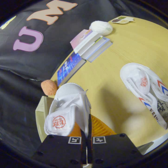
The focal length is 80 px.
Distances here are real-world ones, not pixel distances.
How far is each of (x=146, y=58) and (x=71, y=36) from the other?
27.71 inches

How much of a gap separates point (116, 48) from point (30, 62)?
85.3 centimetres

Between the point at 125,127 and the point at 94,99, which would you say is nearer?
the point at 125,127

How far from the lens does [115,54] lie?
30.0 centimetres

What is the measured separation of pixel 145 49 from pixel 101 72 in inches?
9.09

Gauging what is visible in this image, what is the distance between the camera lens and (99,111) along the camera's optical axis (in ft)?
0.883

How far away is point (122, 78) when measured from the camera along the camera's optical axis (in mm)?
196

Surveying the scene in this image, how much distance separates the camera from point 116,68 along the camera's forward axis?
27.6 centimetres

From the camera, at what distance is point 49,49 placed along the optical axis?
2.205ft

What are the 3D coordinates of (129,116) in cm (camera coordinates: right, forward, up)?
(13.6, 18.2, -11.1)

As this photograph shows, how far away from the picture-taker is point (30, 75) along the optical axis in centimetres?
80.1

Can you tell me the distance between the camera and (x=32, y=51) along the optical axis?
0.598 meters

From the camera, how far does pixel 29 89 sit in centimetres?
75.4

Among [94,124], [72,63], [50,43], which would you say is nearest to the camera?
[94,124]

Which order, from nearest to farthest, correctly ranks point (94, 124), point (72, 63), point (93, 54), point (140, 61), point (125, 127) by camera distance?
point (94, 124) → point (125, 127) → point (140, 61) → point (93, 54) → point (72, 63)

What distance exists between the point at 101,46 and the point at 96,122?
372mm

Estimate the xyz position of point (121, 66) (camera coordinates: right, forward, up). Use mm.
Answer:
(142, 261, 76)

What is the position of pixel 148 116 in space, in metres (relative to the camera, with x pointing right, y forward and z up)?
(0.182, 0.139, -0.102)

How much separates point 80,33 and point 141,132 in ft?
2.334

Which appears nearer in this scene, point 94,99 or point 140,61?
point 140,61

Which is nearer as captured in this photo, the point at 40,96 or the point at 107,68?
the point at 107,68

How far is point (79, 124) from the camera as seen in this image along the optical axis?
0.102 m

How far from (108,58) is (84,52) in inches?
4.91
